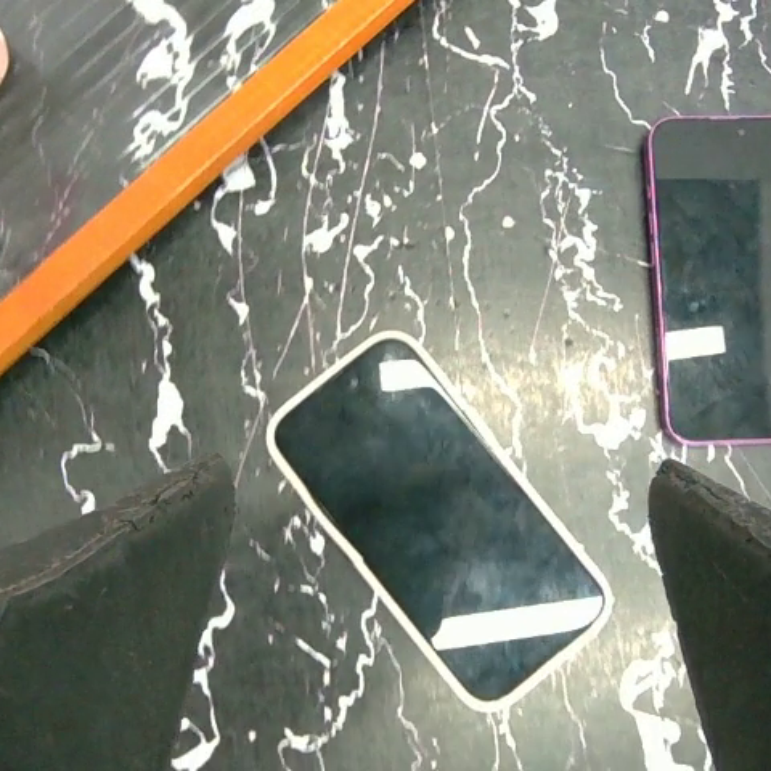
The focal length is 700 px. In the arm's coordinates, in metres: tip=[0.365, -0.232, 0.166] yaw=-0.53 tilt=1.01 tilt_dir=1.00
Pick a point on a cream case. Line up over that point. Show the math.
Cream case: pixel (437, 514)
Spot straight below the gripper: (423, 479)
Offset right in the image ≈ 0.006 m
Offset up in the image ≈ -0.014 m
Image right, in the arm's axes = (cos(yaw), sin(yaw)) = (cos(-0.53), sin(-0.53)) = (0.863, -0.506)
Image up, in the arm's axes = (-sin(yaw), cos(yaw)) = (0.506, 0.863)
Move = offset right * image right + offset up * image up = 0.006 * (0.863, -0.506) + (-0.014) * (0.506, 0.863) = (-0.002, -0.015) m
Goal = tip + move = (0.365, -0.232) + (-0.002, -0.015) = (0.363, -0.247) m
Length of the move = sqrt((-0.002)^2 + (-0.015)^2) = 0.015 m
Lined up before the move (within 0.02 m)? 0.015 < 0.02, so yes
